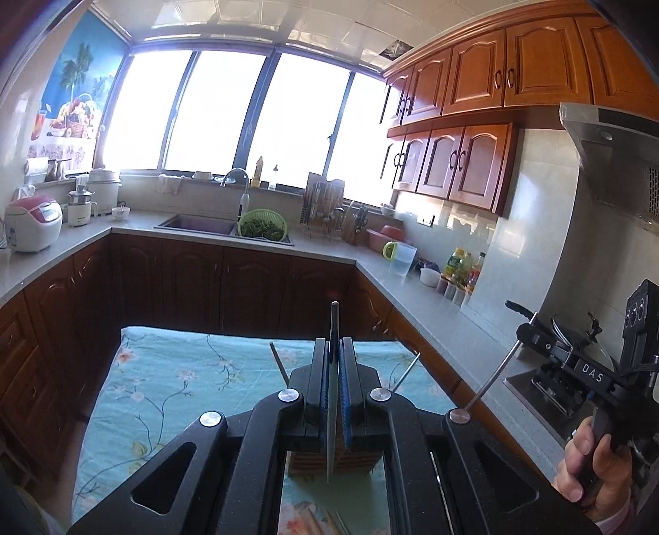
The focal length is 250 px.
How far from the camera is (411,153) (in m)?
1.539

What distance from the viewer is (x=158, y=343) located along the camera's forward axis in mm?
494

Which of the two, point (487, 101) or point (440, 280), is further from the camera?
point (440, 280)

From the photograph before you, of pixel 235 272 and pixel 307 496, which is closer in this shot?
pixel 307 496

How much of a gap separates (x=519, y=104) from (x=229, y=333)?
1866 mm

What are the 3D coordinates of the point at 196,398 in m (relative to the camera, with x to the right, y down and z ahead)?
(-0.268, 0.228, 0.404)

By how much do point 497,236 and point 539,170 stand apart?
35.5 cm

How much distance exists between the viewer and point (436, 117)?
1081 millimetres

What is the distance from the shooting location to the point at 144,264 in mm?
1136

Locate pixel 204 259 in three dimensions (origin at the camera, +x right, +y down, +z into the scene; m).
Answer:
(-0.694, -0.116, 1.240)

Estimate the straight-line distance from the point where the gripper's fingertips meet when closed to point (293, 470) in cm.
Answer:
36.4

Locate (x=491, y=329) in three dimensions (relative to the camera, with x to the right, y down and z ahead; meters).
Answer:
(0.645, 0.200, 0.894)

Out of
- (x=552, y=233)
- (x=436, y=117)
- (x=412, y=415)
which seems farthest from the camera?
(x=436, y=117)

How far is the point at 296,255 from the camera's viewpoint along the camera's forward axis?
139.0cm

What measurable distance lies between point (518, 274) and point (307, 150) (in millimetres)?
1712

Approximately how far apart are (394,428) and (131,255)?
5.114 ft

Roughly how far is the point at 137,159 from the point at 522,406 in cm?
265.0

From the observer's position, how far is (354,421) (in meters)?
0.073

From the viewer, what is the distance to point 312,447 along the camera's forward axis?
0.219 feet

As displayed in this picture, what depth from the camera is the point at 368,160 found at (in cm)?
198.9

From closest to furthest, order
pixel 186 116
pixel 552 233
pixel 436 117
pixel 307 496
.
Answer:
pixel 307 496, pixel 552 233, pixel 436 117, pixel 186 116

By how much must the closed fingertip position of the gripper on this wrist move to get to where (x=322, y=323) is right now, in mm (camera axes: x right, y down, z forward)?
(-79, 238, 1474)

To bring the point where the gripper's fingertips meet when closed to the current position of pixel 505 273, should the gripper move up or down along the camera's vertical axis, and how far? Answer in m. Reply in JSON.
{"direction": "up", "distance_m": 0.064}

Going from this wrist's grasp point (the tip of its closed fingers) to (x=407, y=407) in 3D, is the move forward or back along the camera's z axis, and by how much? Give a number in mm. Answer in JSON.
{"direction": "back", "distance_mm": 59}

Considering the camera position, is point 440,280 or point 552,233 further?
point 440,280

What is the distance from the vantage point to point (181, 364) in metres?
0.468

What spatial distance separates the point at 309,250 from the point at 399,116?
1.107m
